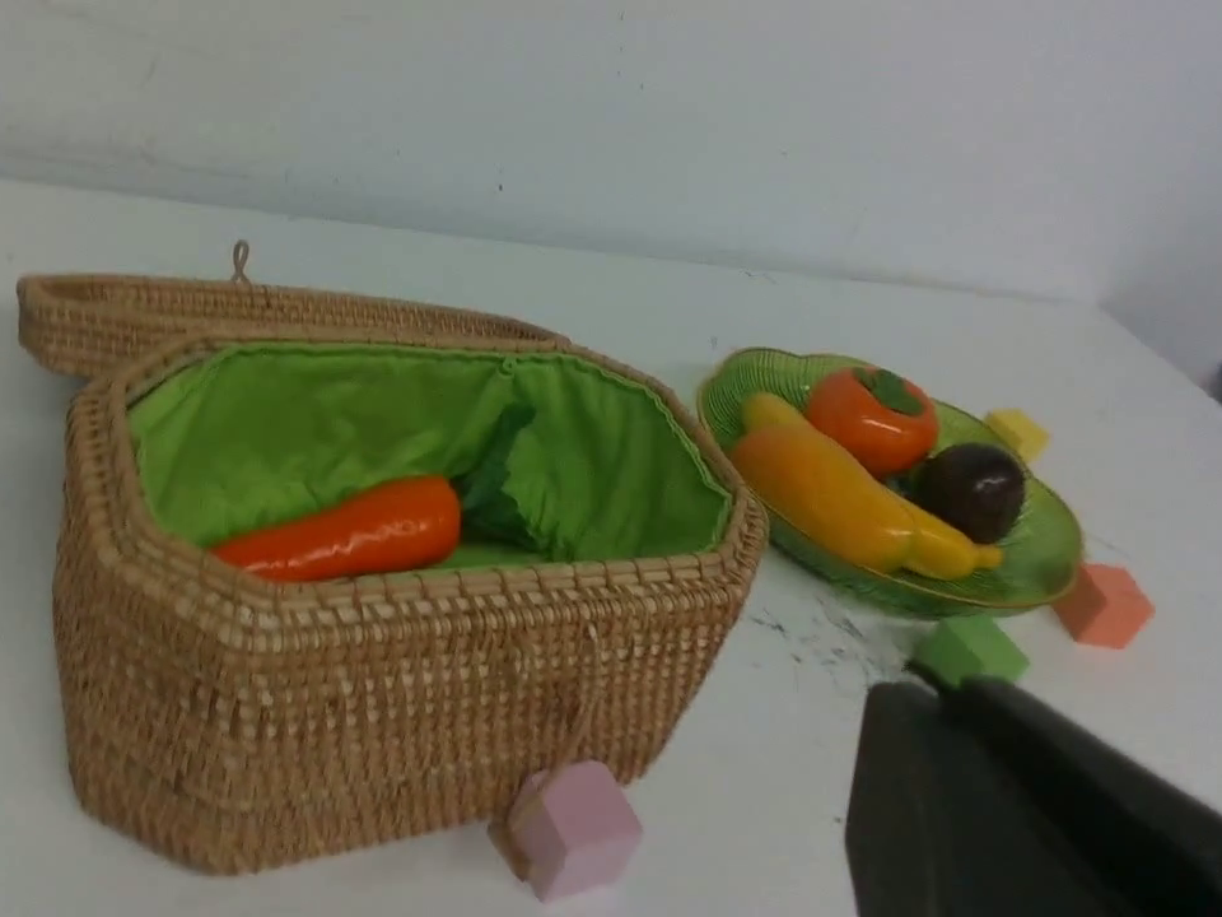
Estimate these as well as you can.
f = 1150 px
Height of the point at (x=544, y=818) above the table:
3.2cm.
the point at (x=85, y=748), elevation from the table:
2.7cm.
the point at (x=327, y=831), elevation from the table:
1.9cm.
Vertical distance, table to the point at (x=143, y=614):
10.8cm.
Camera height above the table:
38.3cm.
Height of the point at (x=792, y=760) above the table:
0.0cm.
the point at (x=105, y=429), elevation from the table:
12.5cm.
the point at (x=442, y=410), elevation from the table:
9.2cm.
